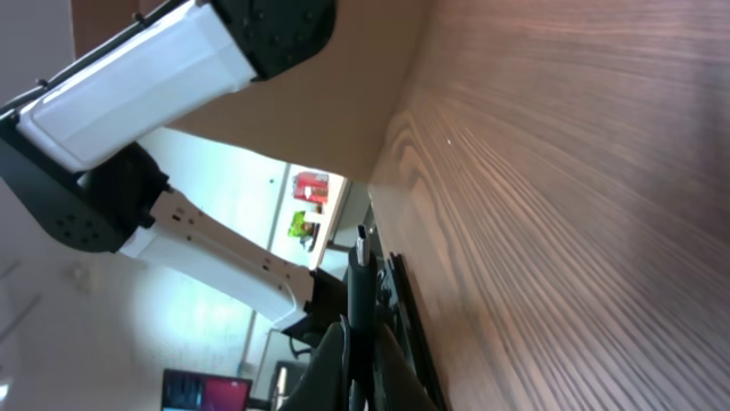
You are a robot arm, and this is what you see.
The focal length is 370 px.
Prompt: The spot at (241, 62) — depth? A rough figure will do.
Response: 0.23 m.

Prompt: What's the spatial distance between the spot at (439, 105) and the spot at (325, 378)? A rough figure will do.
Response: 0.57 m.

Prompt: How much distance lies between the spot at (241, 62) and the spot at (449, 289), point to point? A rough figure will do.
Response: 0.32 m.

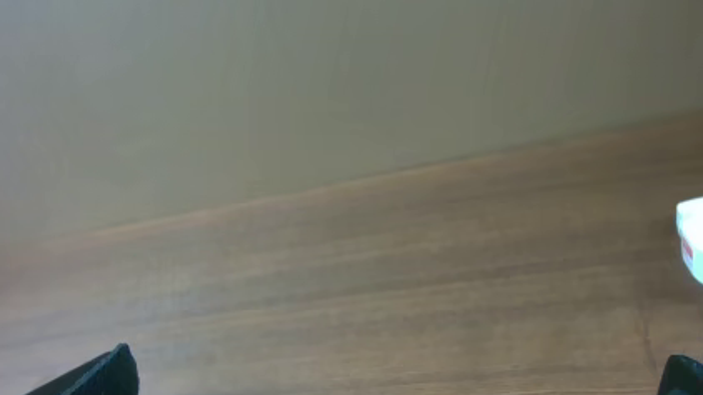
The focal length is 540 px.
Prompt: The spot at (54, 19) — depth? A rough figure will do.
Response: 0.64 m.

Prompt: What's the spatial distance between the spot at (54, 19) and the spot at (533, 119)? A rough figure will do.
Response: 0.56 m.

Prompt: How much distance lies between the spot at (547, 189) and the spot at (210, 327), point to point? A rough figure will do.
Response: 0.33 m.

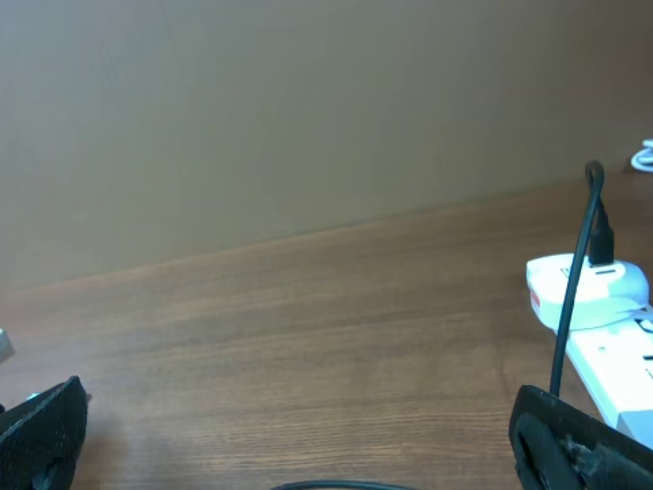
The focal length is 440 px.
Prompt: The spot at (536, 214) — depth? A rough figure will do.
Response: 0.53 m.

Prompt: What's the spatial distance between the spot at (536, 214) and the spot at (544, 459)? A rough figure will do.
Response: 0.50 m.

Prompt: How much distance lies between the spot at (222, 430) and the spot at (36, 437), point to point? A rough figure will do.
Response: 0.29 m.

